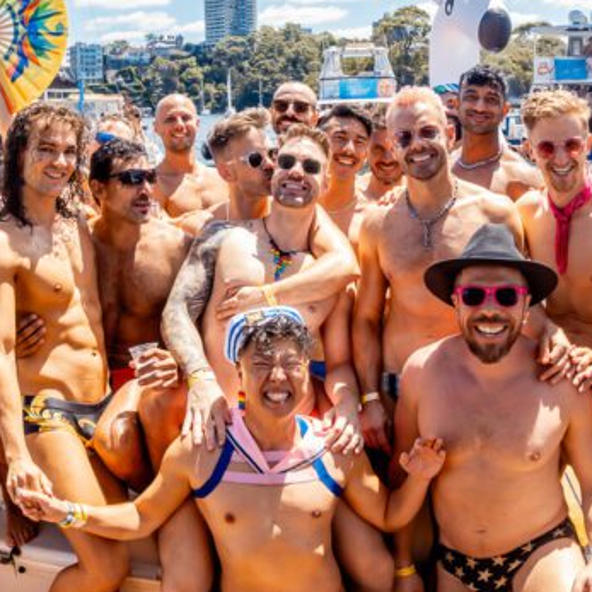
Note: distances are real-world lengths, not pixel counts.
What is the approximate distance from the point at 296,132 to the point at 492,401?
1.34 metres

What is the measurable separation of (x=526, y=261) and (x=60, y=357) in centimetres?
185

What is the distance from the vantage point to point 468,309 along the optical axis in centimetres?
278

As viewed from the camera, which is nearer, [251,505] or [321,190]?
[251,505]

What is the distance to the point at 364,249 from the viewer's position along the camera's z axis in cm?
351

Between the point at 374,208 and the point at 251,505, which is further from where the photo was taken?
the point at 374,208

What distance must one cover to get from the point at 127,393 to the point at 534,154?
192 cm

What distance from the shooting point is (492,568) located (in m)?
2.95

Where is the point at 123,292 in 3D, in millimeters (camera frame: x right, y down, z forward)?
(-757, -17, 3701)

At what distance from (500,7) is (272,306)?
1792 centimetres

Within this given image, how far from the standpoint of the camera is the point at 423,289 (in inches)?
132

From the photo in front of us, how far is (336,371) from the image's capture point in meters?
3.32

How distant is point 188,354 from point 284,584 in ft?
2.96

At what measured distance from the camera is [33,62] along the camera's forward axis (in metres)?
5.73

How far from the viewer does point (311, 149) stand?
3293 millimetres

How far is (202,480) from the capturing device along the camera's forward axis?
9.79ft

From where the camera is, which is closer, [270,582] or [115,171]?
[270,582]

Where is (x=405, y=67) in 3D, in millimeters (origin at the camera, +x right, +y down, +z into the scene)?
(9806, -20483, 72980)

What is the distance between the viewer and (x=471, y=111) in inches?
159

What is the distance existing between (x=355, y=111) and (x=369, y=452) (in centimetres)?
204

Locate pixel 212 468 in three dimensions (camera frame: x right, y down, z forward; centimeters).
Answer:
(-29, 61, 297)
